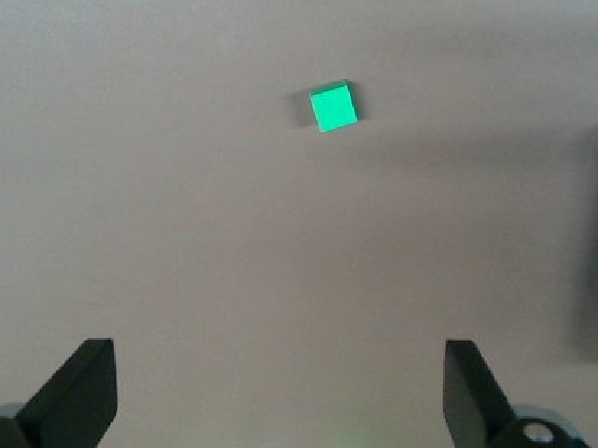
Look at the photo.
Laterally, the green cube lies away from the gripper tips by 2.5 centimetres to the right.
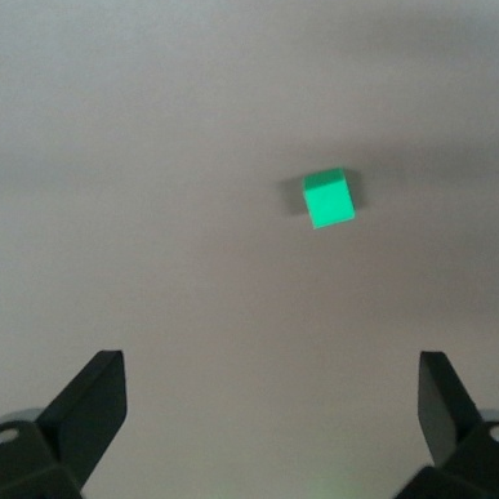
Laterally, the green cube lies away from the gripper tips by 2.9 centimetres to the right.
